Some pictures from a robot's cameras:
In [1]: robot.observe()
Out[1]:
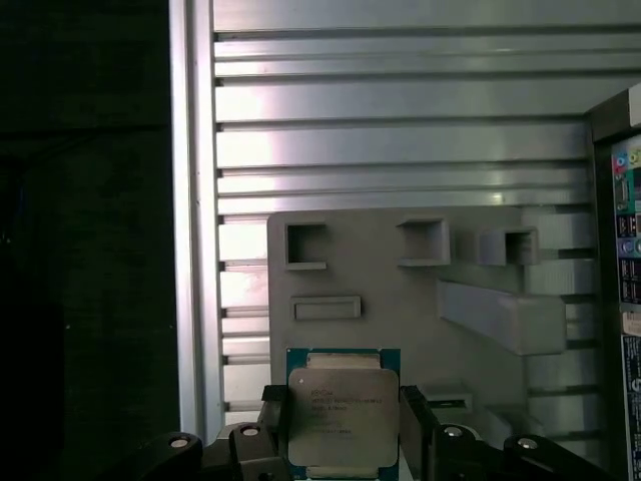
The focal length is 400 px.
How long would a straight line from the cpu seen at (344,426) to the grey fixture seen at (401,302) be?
about 19.4 cm

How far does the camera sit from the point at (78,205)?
about 116.8 cm

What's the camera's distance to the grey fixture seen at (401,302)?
about 33.5 cm

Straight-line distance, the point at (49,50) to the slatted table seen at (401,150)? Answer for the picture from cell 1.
about 130.0 cm

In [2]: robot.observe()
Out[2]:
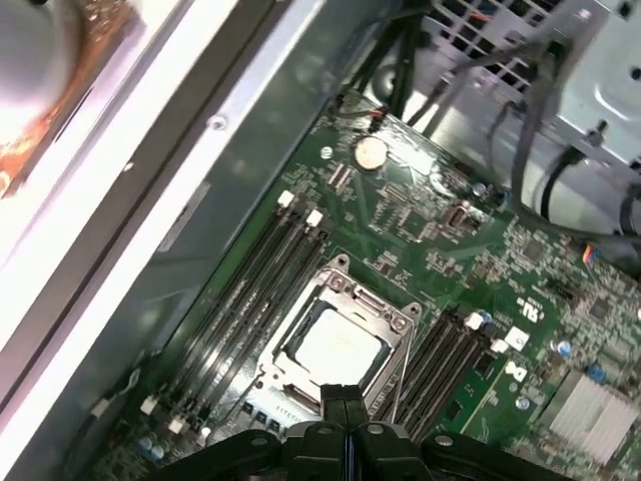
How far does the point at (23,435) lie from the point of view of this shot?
about 10.1 cm

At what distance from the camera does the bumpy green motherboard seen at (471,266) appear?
about 25.4 cm

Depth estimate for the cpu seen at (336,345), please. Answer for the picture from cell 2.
about 24.4 cm

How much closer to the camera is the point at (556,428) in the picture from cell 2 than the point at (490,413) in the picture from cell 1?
8.1 cm

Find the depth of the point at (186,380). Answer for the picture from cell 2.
about 24.8 cm

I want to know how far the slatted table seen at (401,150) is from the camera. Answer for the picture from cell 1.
about 34.5 cm

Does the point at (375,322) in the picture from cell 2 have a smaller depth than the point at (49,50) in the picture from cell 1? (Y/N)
Y

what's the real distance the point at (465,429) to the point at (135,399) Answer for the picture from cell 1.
about 125.6 cm

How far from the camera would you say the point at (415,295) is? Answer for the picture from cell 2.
about 25.3 cm

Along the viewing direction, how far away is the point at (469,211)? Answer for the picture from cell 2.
about 25.1 cm

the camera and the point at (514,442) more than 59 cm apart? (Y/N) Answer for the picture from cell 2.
N

